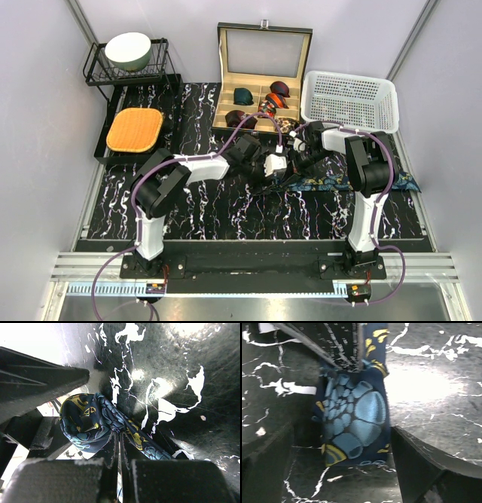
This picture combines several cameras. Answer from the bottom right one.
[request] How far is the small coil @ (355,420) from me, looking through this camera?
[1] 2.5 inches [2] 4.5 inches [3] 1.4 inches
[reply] 2
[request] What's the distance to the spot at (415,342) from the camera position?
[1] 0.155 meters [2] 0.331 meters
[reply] 1
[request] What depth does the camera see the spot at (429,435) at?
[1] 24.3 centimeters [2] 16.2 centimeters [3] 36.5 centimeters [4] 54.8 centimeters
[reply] 2
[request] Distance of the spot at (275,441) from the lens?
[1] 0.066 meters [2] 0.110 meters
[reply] 2
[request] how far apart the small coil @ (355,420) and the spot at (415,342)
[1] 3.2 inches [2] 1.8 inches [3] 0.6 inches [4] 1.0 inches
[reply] 1
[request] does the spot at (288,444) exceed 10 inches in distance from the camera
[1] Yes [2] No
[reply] 2
